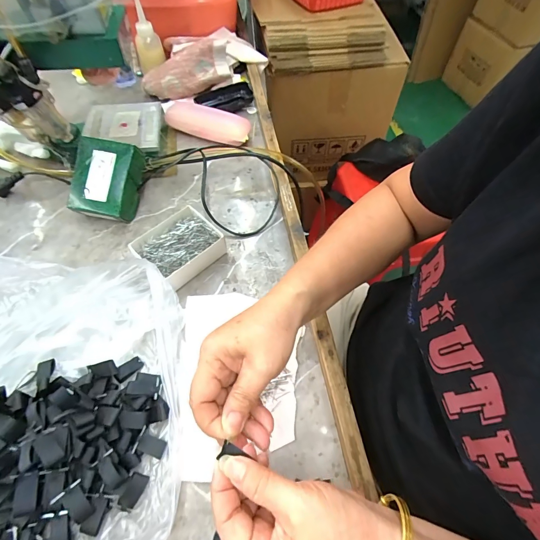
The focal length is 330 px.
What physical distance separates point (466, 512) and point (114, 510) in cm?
31.0

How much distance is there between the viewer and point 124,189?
45.1 centimetres

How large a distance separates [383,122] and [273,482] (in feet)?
2.792

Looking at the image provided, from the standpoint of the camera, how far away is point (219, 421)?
0.237 meters

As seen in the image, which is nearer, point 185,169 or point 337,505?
point 337,505

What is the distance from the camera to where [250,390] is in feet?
0.790

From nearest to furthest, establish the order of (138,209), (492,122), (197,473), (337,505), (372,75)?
(337,505) → (492,122) → (197,473) → (138,209) → (372,75)

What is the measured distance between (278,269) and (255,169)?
0.198 m

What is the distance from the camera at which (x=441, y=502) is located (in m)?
0.284

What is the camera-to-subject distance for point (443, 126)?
1.499 m

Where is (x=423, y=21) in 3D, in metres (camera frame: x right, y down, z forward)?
(0.678, -1.100, 1.444)

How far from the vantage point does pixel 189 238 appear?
0.426 metres

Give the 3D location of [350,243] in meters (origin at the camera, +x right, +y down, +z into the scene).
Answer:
(0.079, -0.026, 0.321)

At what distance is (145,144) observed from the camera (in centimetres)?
50.5

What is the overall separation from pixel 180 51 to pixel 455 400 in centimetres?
69.5

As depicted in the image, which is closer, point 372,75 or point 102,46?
point 102,46

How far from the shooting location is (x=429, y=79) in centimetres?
171.5

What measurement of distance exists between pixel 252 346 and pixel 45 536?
0.265 m

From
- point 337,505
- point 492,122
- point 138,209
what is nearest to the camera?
point 337,505

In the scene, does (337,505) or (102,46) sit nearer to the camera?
(337,505)

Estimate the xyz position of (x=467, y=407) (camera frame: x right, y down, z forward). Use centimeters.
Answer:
(13.8, 9.6, 22.8)

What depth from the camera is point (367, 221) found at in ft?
1.108

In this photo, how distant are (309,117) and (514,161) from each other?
2.066 feet
